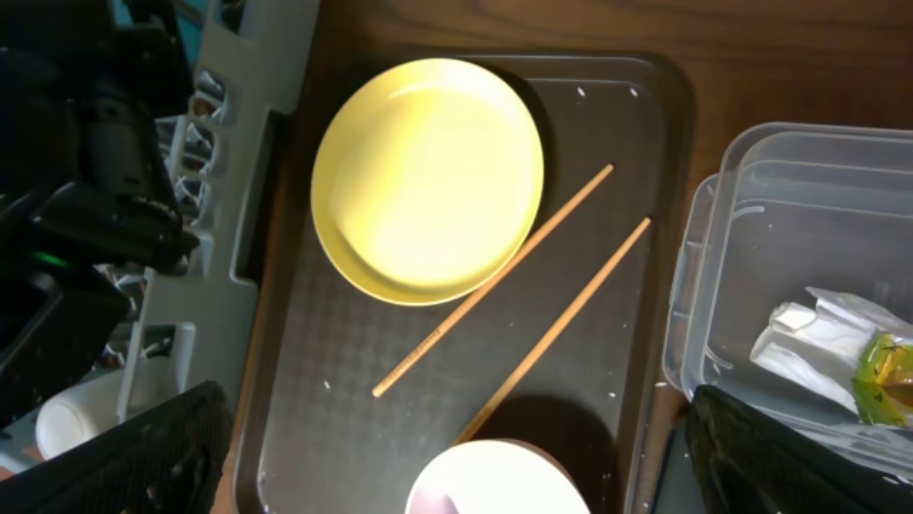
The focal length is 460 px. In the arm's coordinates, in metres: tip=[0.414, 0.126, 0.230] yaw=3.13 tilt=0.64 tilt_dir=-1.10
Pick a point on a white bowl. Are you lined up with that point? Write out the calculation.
White bowl: pixel (490, 477)
Where the gripper would land if lowered vertically: (568, 349)
Gap right in the picture ≈ -0.052 m
Gap up in the picture ≈ -0.085 m
Picture right, in the arm's axes = (cos(yaw), sin(yaw)) = (cos(3.13), sin(3.13)) = (-1.000, 0.012)
Picture up, in the arm's axes = (-sin(yaw), cos(yaw)) = (-0.012, -1.000)
Move = gap right · picture right + gap up · picture up = -0.052 · (-1.000, 0.012) + (-0.085) · (-0.012, -1.000) = (0.053, 0.084) m
Target = tip + move = (0.414, 0.126) + (0.053, 0.084) = (0.467, 0.210) m
Distance to move = √(0.053² + 0.084²) = 0.099 m
Lined up (within 0.02 m)? 0.099 ≥ 0.02, so no
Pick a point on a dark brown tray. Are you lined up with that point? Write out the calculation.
Dark brown tray: pixel (337, 444)
Where the gripper would land if lowered vertically: (568, 349)
Gap right in the picture ≈ -0.179 m
Gap up in the picture ≈ -0.078 m
Picture right, in the arm's axes = (cos(yaw), sin(yaw)) = (cos(3.13), sin(3.13)) = (-1.000, 0.012)
Picture up, in the arm's axes = (-sin(yaw), cos(yaw)) = (-0.012, -1.000)
Move = gap right · picture right + gap up · picture up = -0.179 · (-1.000, 0.012) + (-0.078) · (-0.012, -1.000) = (0.180, 0.076) m
Target = tip + move = (0.414, 0.126) + (0.180, 0.076) = (0.594, 0.202) m
Distance to move = √(0.180² + 0.076²) = 0.195 m
Lined up (within 0.02 m)? 0.195 ≥ 0.02, so no
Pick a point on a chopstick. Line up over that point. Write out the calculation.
Chopstick: pixel (438, 333)
Where the gripper would land if lowered vertically: (568, 349)
Gap right in the picture ≈ -0.093 m
Gap up in the picture ≈ 0.010 m
Picture right, in the arm's axes = (cos(yaw), sin(yaw)) = (cos(3.13), sin(3.13)) = (-1.000, 0.012)
Picture up, in the arm's axes = (-sin(yaw), cos(yaw)) = (-0.012, -1.000)
Move = gap right · picture right + gap up · picture up = -0.093 · (-1.000, 0.012) + 0.010 · (-0.012, -1.000) = (0.093, -0.011) m
Target = tip + move = (0.414, 0.126) + (0.093, -0.011) = (0.507, 0.115) m
Distance to move = √(0.093² + (-0.011)²) = 0.094 m
Lined up before the move (within 0.02 m)? 0.094 ≥ 0.02, so no
